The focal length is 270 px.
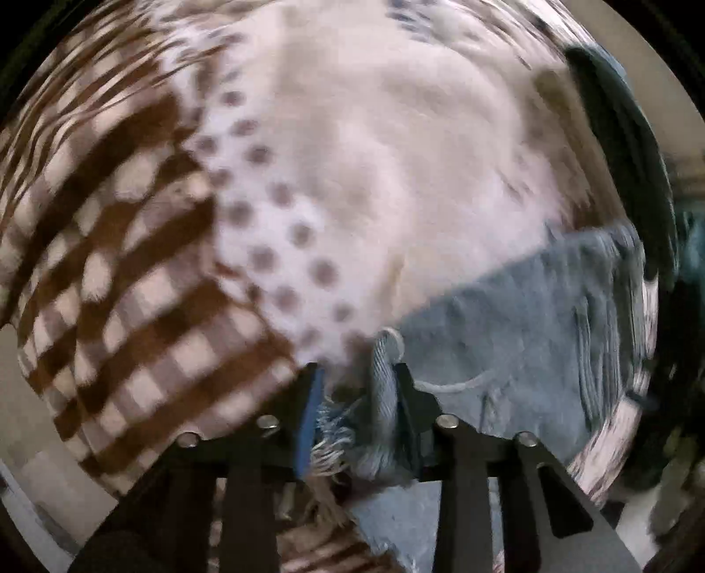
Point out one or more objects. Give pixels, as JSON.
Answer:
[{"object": "denim shorts", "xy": [520, 348]}, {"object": "blanket", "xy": [132, 273]}]

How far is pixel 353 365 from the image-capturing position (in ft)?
0.374

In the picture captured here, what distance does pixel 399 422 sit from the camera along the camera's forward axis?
0.090 metres

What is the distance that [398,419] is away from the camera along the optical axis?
0.297 ft
